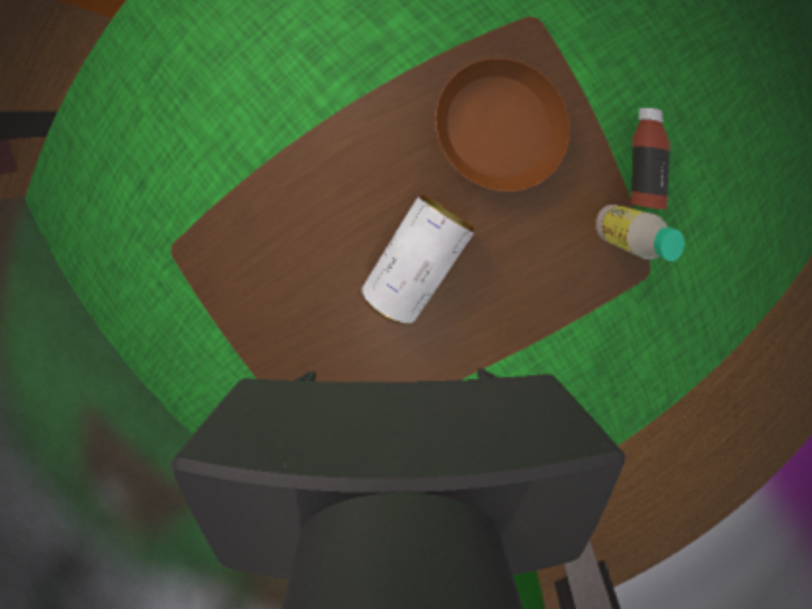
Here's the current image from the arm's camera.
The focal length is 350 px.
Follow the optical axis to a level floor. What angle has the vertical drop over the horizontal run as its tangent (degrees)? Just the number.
68
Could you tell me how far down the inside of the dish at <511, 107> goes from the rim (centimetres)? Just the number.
2.5
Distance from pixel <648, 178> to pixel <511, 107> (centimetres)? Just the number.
17.3
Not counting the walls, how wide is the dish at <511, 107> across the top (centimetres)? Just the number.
14.0
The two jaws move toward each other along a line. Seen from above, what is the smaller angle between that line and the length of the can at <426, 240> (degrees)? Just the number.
58
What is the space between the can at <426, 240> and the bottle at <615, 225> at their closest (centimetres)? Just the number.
15.7
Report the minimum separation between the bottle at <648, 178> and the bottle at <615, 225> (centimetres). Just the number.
0.8
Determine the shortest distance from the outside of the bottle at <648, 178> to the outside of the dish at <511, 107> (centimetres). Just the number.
9.0
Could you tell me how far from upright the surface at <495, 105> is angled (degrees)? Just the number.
90
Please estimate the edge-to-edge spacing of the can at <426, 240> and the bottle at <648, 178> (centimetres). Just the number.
19.8
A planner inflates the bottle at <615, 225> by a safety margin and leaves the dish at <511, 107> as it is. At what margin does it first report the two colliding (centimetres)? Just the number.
8.4
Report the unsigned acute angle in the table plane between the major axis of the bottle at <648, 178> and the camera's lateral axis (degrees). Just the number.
89
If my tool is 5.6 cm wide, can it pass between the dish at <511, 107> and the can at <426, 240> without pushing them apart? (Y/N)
N.
